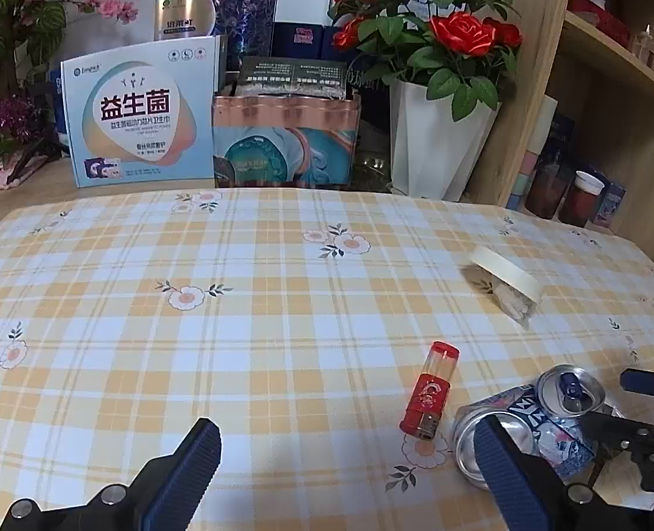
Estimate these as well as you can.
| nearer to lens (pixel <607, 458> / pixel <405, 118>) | pixel <607, 458> |
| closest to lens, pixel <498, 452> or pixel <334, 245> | pixel <498, 452> |
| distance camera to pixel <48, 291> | 11 inches |
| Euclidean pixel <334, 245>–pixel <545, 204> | 19 inches |
